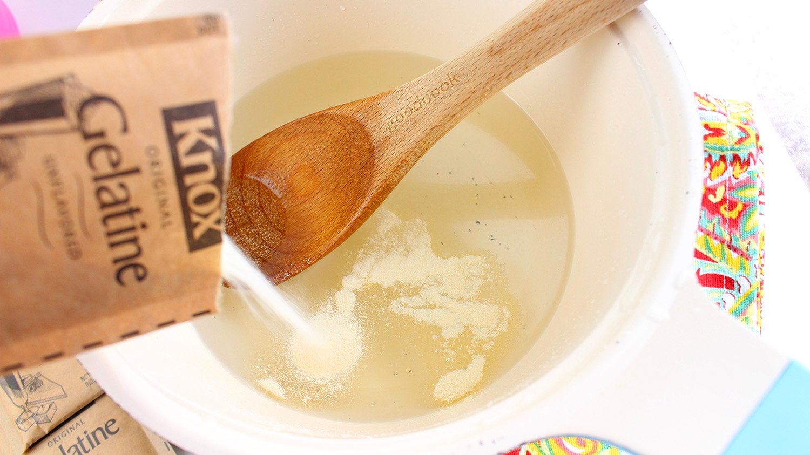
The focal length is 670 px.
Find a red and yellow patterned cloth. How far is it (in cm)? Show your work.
Position in the image: (714, 234)
Endpoints: (612, 453), (750, 105)
Size in the image = √((750 − 612)² + (453 − 105)²) = 374 px
True size ≈ 14.5 cm
Depth = focal length × true size ÷ size in the image = 670 × 14.5 ÷ 374 = 26.0 cm
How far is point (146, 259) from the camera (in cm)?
14.3
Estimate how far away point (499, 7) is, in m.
0.25
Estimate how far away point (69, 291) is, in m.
0.14
